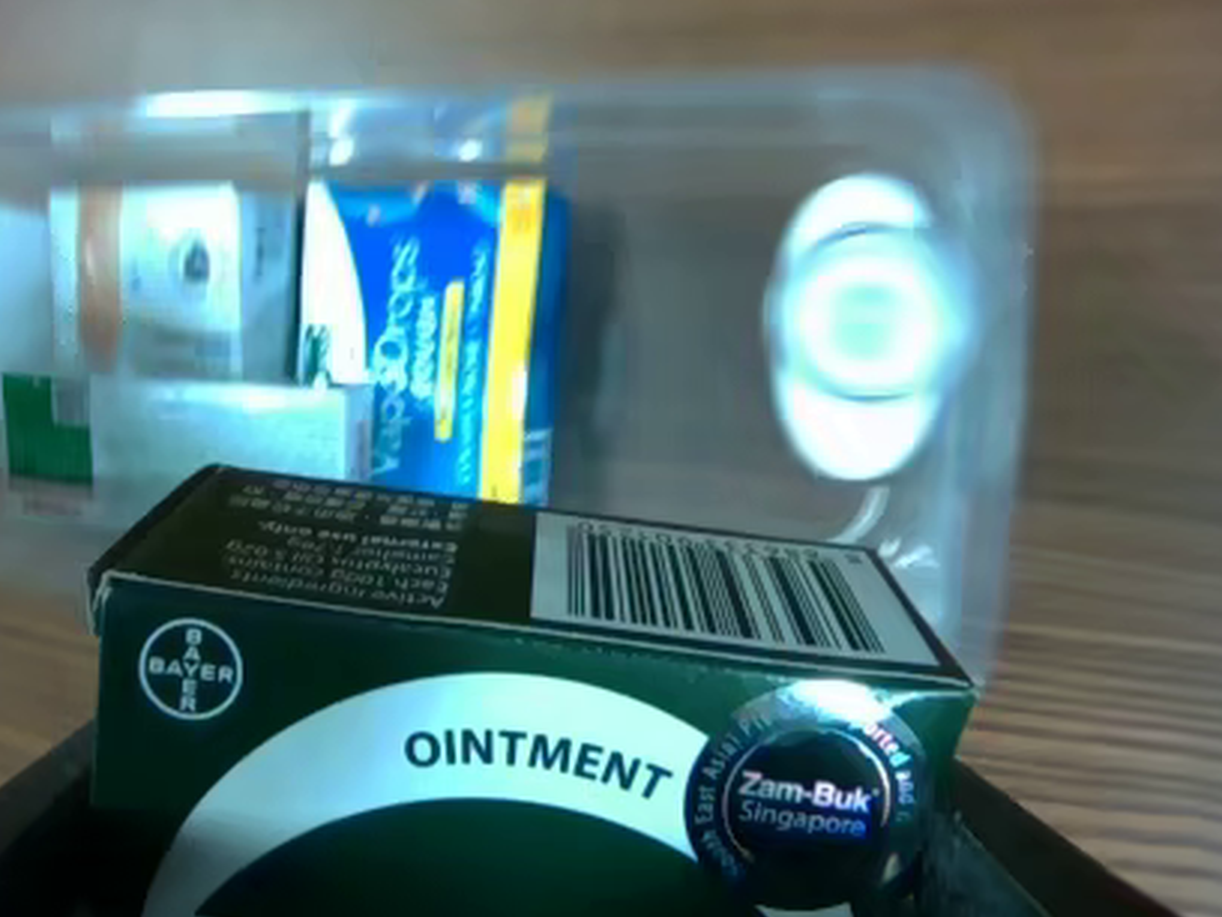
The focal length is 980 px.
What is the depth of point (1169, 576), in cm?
25.9
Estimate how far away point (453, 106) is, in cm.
32.9
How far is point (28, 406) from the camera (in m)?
0.301
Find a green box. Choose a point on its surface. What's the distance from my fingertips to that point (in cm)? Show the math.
Where the fingertips would meet: pixel (518, 737), depth ≈ 9.5 cm
Green box: pixel (474, 711), depth ≈ 7.0 cm
Ahead = object depth - fingertip depth = 7.0 - 9.5 = -2.5 cm
Right of the fingertips ≈ -0.3 cm
Down from the fingertips ≈ -1.1 cm
Straight-line distance = √(ahead² + right² + down²) = √((-2.5)² + (-0.3)² + (-1.1)²) = 2.7 cm
